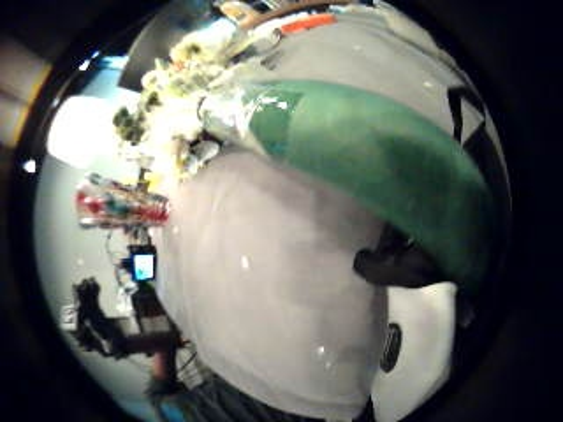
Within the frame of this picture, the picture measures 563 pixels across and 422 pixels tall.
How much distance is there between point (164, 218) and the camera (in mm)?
272
